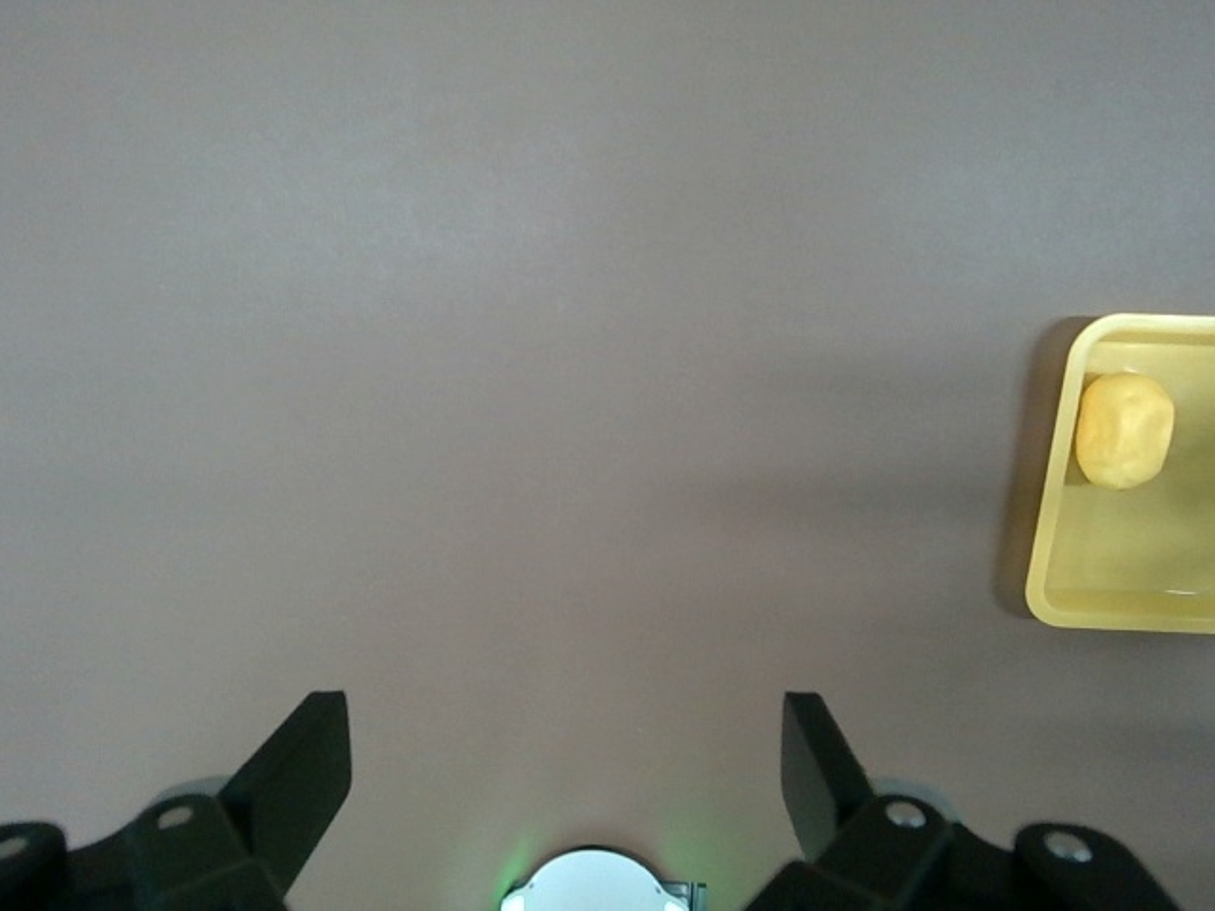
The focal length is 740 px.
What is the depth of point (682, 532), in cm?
65.0
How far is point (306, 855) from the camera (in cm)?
12.8
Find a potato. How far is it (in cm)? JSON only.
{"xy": [1124, 429], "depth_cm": 56.1}
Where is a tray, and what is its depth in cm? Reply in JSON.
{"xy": [1041, 570], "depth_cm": 61.3}
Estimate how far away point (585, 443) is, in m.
0.635
